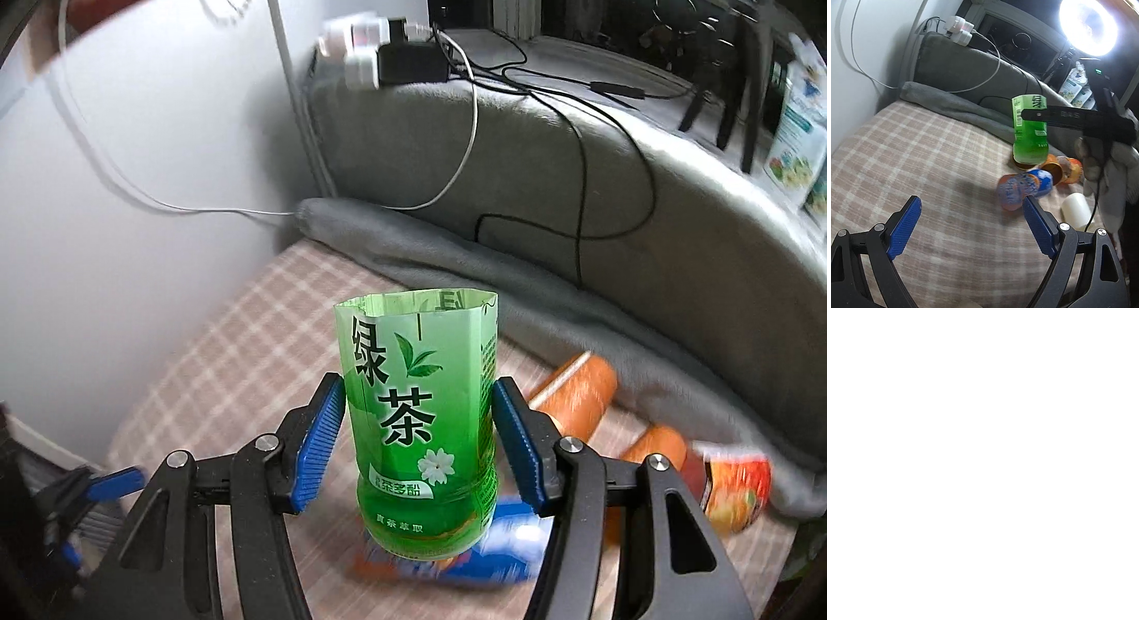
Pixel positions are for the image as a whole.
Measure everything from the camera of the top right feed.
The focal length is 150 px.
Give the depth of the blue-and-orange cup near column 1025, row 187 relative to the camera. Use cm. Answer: Looks like 23.6 cm.
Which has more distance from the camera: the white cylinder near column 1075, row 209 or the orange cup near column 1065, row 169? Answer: It would be the orange cup.
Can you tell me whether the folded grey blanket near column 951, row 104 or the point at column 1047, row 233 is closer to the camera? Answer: The point at column 1047, row 233, it seems.
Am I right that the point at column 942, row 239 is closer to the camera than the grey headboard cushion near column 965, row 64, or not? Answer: Yep
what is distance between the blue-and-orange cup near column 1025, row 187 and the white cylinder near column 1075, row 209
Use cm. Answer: Close to 17.4 cm.
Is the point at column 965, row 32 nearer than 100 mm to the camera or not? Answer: Nope
